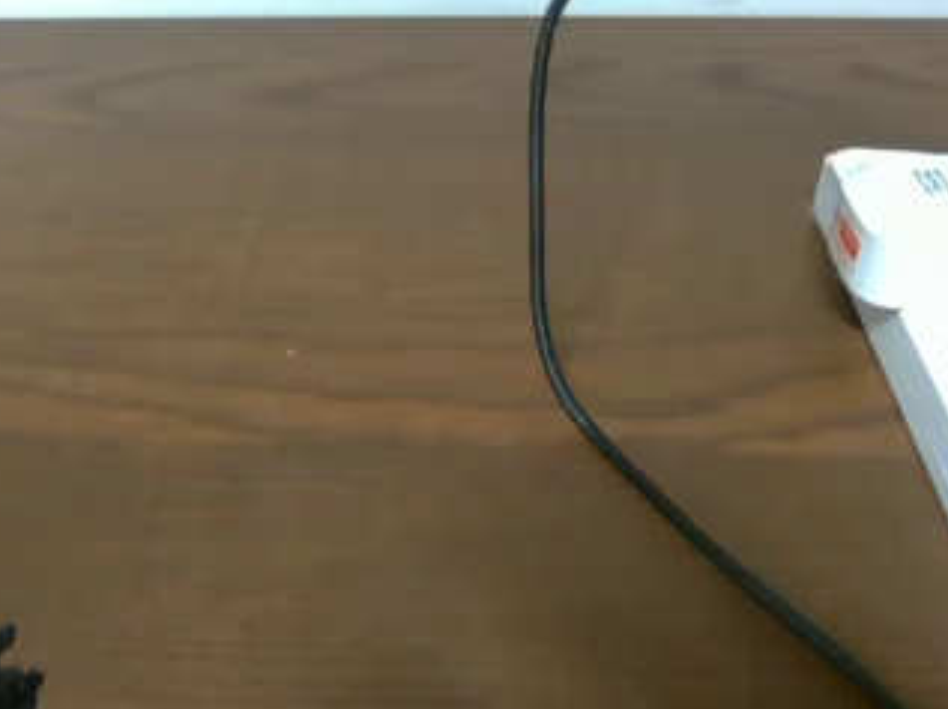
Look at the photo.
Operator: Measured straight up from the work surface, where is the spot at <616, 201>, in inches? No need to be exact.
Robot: 0
